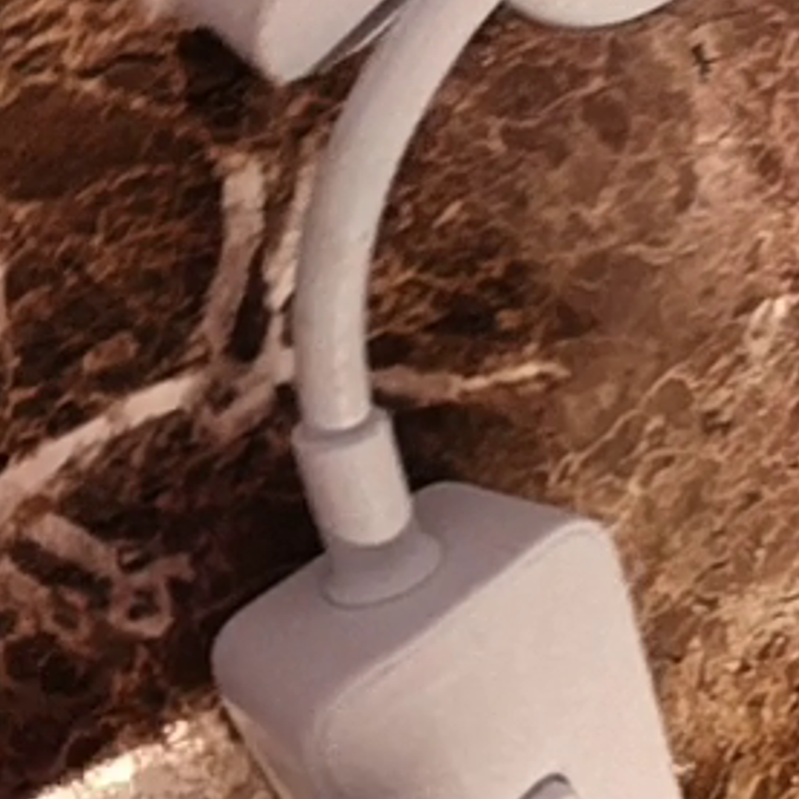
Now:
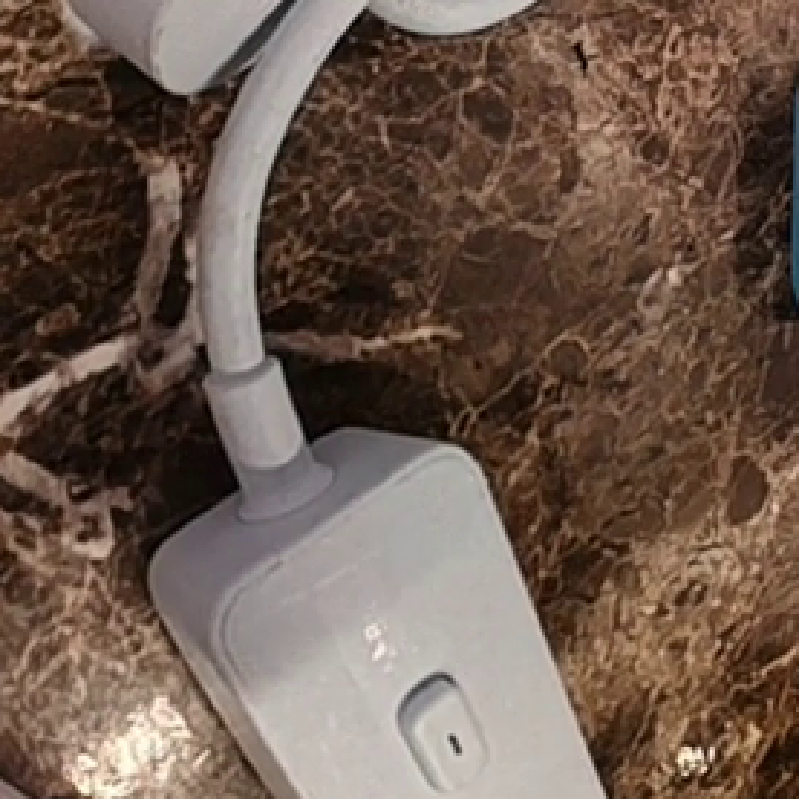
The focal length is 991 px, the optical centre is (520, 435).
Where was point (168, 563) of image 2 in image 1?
[240, 647]
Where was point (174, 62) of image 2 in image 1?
[285, 37]
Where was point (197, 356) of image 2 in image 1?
[278, 399]
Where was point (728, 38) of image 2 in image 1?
out of view
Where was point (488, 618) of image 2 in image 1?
[608, 710]
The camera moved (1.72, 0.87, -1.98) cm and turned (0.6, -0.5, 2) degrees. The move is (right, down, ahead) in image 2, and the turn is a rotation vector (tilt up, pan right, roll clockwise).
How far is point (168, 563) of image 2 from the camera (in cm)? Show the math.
In image 1: (240, 647)
Lens distortion: too large to triangulate
Depth ≈ 12.3 cm
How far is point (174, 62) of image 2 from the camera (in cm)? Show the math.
In image 1: (285, 37)
Lens distortion: too large to triangulate
Depth ≈ 9.7 cm
